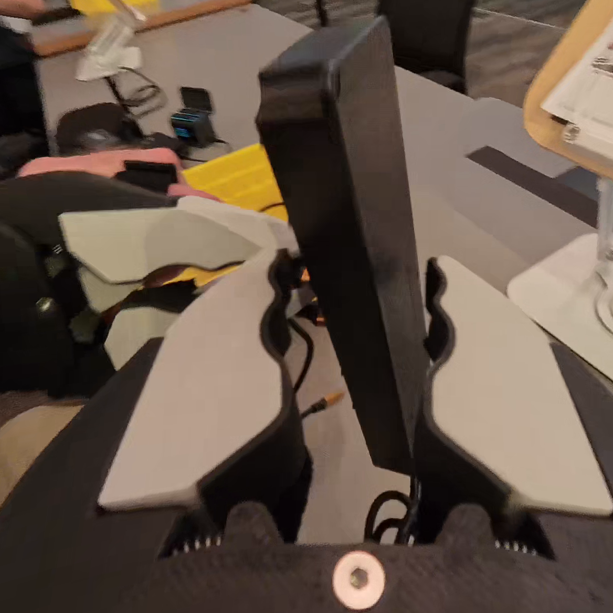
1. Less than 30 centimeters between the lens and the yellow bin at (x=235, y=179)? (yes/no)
No
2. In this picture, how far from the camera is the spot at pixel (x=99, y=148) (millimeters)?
Roughly 776 millimeters.
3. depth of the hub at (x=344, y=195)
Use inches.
3.7 inches or so.
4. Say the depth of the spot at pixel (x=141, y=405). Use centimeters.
That's 8.0 centimeters.
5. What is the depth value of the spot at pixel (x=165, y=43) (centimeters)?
The spot at pixel (x=165, y=43) sits about 137.9 centimeters away.
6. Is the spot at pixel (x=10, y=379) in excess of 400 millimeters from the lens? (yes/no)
No
